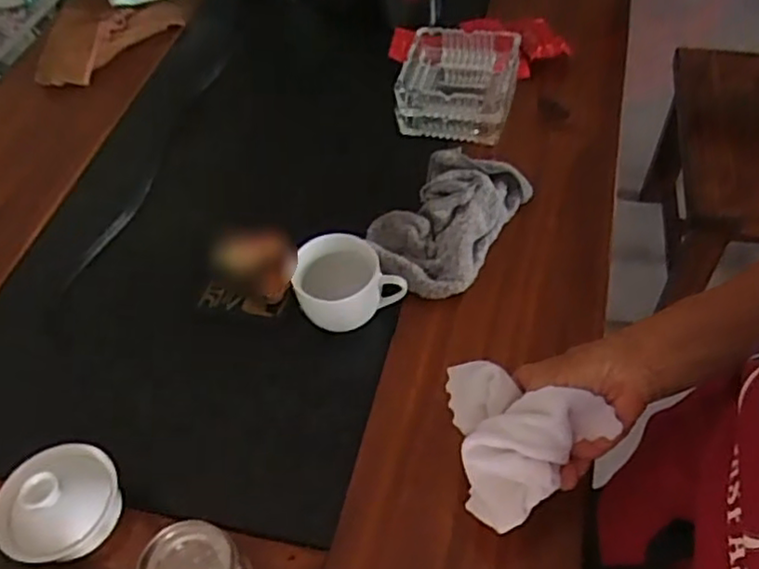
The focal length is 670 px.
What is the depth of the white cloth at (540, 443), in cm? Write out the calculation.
Edge pixels: (454, 425), (621, 425)
True span ≈ 11.1 cm
Span in pixels = 621 - 454 = 167 px
Depth = focal length × true span / span in pixels = 670 × 11.1 / 167 = 44.5 cm
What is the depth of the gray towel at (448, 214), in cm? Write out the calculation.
Edge pixels: (512, 165), (412, 294)
True span ≈ 16.1 cm
Span in pixels = √((512 - 412)² + (294 - 165)²) = 163 px
Depth = focal length × true span / span in pixels = 670 × 16.1 / 163 = 66.2 cm
